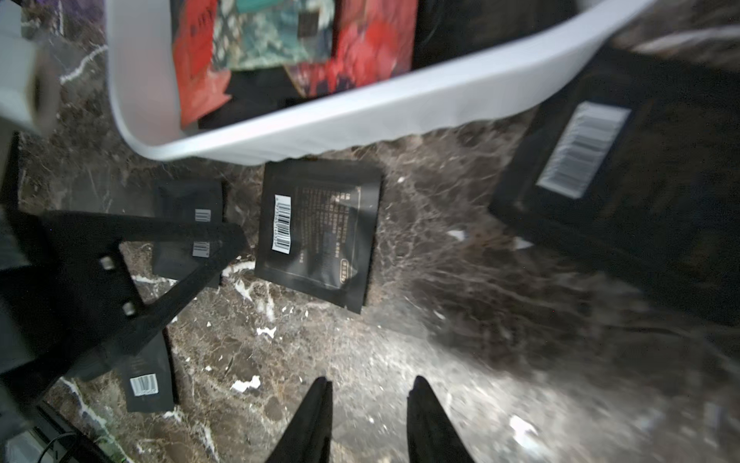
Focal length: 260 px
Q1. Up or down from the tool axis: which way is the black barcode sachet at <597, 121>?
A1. up

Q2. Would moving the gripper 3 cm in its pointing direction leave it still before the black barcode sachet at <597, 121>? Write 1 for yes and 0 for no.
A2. 1

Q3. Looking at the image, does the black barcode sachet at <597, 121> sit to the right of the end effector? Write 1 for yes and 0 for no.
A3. 1

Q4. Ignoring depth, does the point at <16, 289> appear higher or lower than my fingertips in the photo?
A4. higher

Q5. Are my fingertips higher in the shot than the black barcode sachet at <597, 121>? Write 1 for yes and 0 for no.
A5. 0

